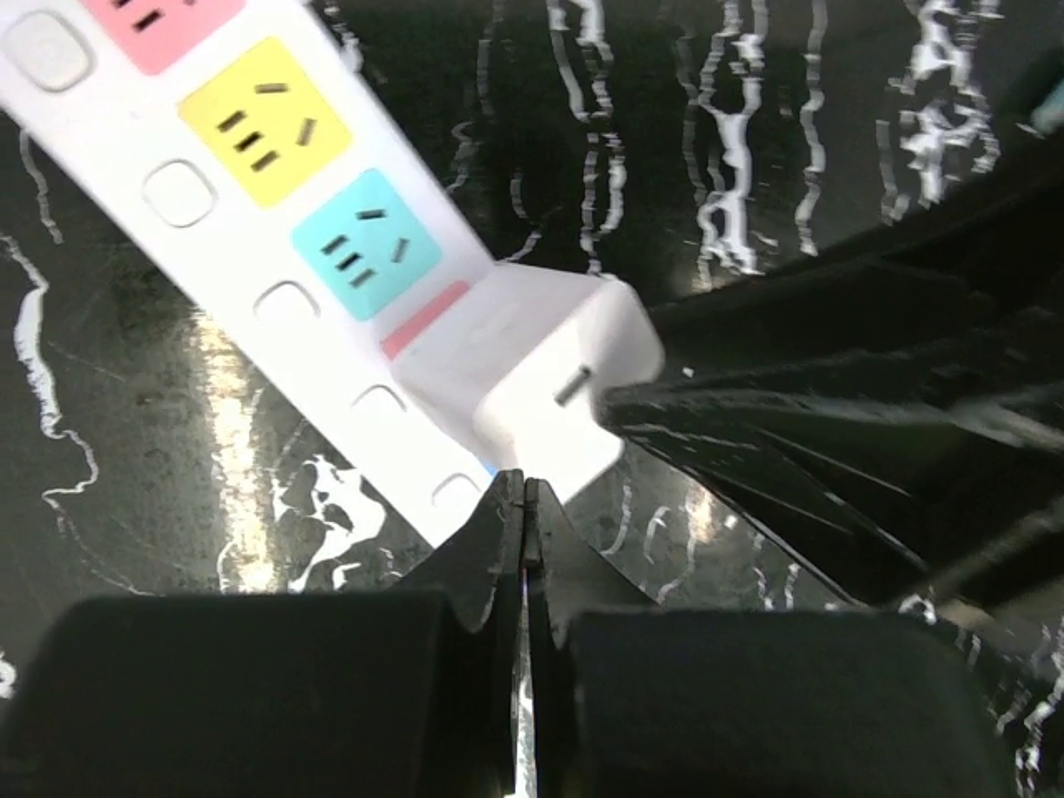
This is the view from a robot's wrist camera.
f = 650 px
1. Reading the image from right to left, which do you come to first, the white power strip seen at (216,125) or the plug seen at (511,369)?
the plug
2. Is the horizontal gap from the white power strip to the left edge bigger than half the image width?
no
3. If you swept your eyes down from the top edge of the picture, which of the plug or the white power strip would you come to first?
the white power strip
